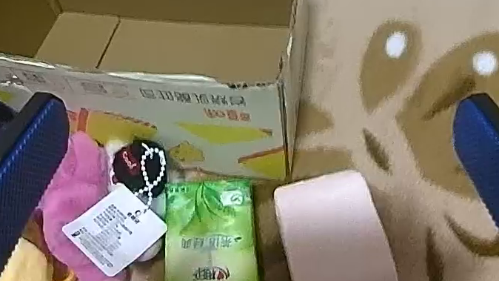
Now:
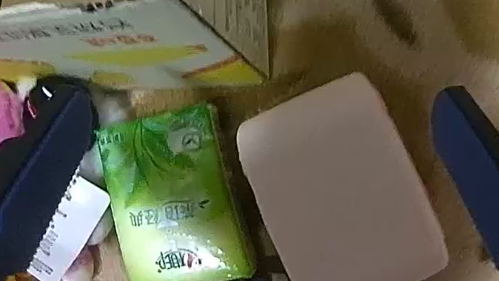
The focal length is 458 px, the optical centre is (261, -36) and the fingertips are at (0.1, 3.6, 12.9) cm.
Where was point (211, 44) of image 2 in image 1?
[277, 133]
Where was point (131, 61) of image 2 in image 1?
[217, 137]
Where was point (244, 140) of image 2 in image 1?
[282, 193]
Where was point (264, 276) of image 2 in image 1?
out of view
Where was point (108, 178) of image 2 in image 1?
[170, 214]
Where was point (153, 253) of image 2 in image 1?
[192, 268]
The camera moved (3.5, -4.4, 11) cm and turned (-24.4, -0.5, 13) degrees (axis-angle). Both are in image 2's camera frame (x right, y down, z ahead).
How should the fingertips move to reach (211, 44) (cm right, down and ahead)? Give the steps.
In image 1: (277, 133)
Lens distortion: too large to triangulate
Depth by eye: about 14.3 cm
Right of the camera = (x - centre x) * depth / focal length = (211 - 261) * 14.3 / 458 = -1.6 cm
Down from the camera = (y - centre y) * depth / focal length = (44 - (-36)) * 14.3 / 458 = 2.5 cm
From the fingertips = (right, down, depth) - fingertips = (-1.6, 2.5, 14.3) - (0.1, 3.6, 12.9) = (-1.7, -1.1, 1.4) cm
If I closed now, would that point be between the fingertips? no
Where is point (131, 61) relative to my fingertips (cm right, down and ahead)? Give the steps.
In image 1: (217, 137)
Lens distortion: too large to triangulate
Depth by eye: about 15.9 cm
Right of the camera: about -4.7 cm
Down from the camera: about 3.5 cm
From the fingertips = (right, down, depth) - fingertips = (-4.7, 3.5, 15.9) - (0.1, 3.6, 12.9) = (-4.8, -0.1, 3.0) cm
If I closed now, would that point be between the fingertips? no
